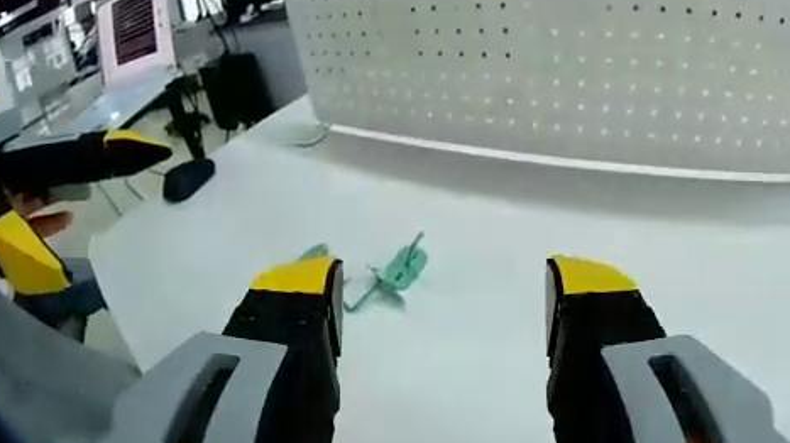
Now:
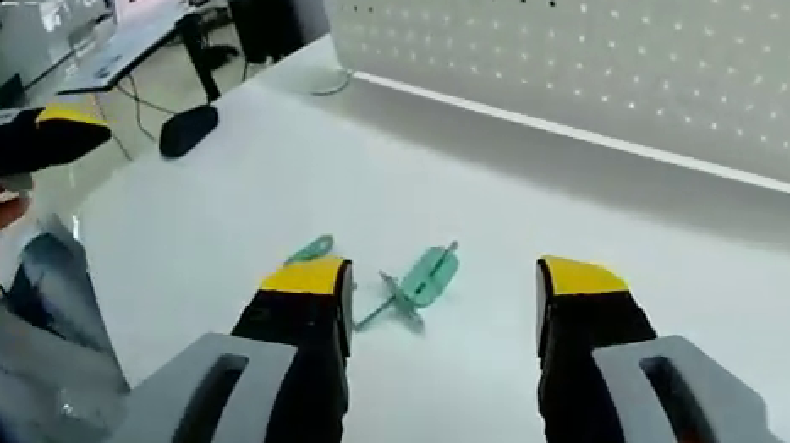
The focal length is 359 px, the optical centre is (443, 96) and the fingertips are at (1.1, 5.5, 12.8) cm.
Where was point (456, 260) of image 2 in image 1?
[423, 251]
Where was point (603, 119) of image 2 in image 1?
[557, 144]
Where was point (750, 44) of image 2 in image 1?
[670, 64]
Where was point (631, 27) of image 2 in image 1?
[571, 67]
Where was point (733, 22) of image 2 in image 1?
[653, 50]
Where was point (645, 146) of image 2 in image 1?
[594, 161]
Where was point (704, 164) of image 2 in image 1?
[647, 168]
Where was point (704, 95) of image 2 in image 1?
[637, 111]
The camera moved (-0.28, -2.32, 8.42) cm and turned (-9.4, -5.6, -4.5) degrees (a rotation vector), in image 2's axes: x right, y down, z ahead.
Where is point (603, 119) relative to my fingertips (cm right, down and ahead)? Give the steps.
Same point in image 1: (557, 144)
Lens distortion: too large to triangulate
Depth by eye ~ 29.6 cm
Right of the camera ~ 14.1 cm
Down from the camera ~ 2.1 cm
Offset = (right, down, depth) - fingertips = (14.1, 2.1, 29.6) - (1.1, 5.5, 12.8) = (13.0, -3.4, 16.8) cm
If I closed now, would that point be between the fingertips? no
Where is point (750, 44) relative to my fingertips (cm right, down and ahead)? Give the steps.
Same point in image 1: (670, 64)
Lens distortion: too large to triangulate
Depth by eye ~ 18.8 cm
Right of the camera ~ 22.3 cm
Down from the camera ~ -3.8 cm
Offset = (right, down, depth) - fingertips = (22.3, -3.8, 18.8) - (1.1, 5.5, 12.8) = (21.2, -9.3, 6.0) cm
If I closed now, would that point be between the fingertips? no
